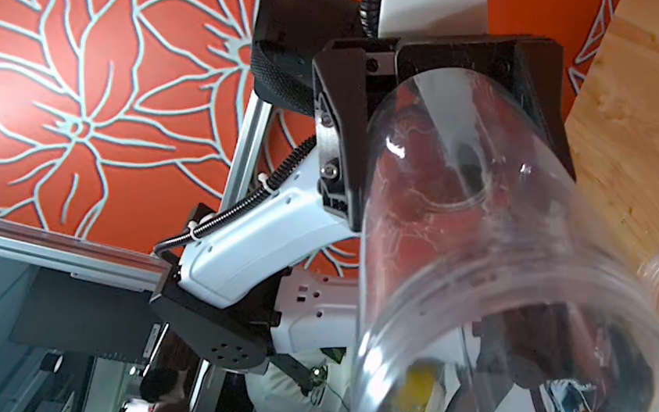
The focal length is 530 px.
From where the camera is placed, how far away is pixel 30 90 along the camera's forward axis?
772 mm

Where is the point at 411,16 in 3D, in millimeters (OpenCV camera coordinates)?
(37, -80, 225)

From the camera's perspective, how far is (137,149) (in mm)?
804

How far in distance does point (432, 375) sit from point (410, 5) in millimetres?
170

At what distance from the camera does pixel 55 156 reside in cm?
81.2

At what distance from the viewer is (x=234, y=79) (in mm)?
754

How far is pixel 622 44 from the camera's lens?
0.602 m

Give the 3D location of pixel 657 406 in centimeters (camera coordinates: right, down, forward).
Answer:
(5.8, 3.3, 8.7)

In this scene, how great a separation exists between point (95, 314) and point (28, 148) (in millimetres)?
304

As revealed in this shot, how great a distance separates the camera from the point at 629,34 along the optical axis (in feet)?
1.925

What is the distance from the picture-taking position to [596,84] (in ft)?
2.108

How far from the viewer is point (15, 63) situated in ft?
2.484

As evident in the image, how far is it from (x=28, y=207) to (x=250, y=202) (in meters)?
0.529

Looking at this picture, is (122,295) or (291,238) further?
(122,295)

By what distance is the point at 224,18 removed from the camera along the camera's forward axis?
718mm

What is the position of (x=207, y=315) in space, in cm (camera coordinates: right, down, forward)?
(-9.5, 8.2, 49.4)

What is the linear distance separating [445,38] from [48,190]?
0.744 metres

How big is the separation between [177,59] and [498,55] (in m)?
0.608

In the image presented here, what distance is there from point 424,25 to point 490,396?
0.170 m
